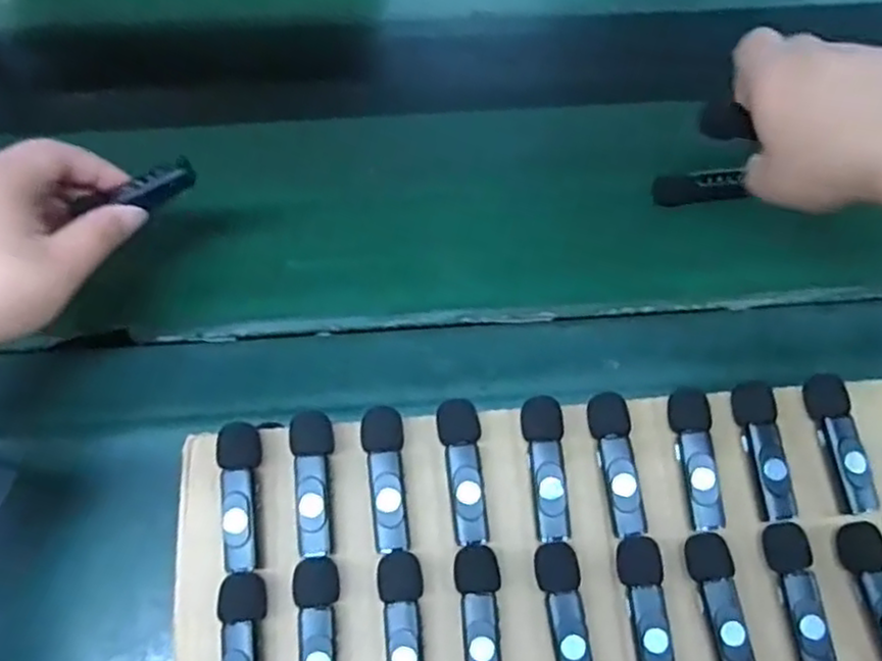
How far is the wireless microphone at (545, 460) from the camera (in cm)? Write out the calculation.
Opposite edges: (539, 396), (555, 542)
Real size across the view ~ 6.8 cm
Size in pixels = sqrt((555 - 539)**2 + (542 - 396)**2) = 147 px
Focal length ~ 710 px
Depth = focal length * real size / size in pixels = 710 * 6.8 / 147 = 32.8 cm
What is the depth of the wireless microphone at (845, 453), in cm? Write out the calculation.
Opposite edges: (818, 374), (864, 514)
Real size across the view ~ 6.9 cm
Size in pixels = sqrt((864 - 818)**2 + (514 - 374)**2) = 147 px
Depth = focal length * real size / size in pixels = 710 * 6.9 / 147 = 33.3 cm
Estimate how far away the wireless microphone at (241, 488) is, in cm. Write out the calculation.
Opposite edges: (239, 422), (239, 572)
Real size across the view ~ 6.8 cm
Size in pixels = 572 - 422 = 150 px
Depth = focal length * real size / size in pixels = 710 * 6.8 / 150 = 32.2 cm
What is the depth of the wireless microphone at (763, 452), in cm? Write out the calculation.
Opposite edges: (748, 382), (777, 522)
Real size across the view ~ 6.6 cm
Size in pixels = sqrt((777 - 748)**2 + (522 - 382)**2) = 143 px
Depth = focal length * real size / size in pixels = 710 * 6.6 / 143 = 32.8 cm
